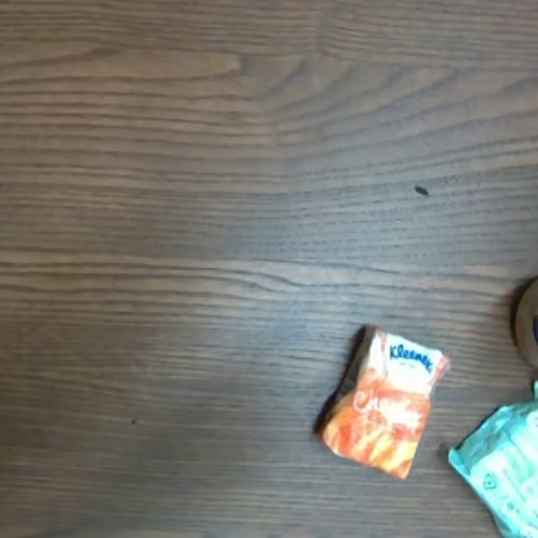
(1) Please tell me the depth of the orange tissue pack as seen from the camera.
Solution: 32.7 cm
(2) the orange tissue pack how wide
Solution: 5.1 cm
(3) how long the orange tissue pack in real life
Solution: 7.2 cm
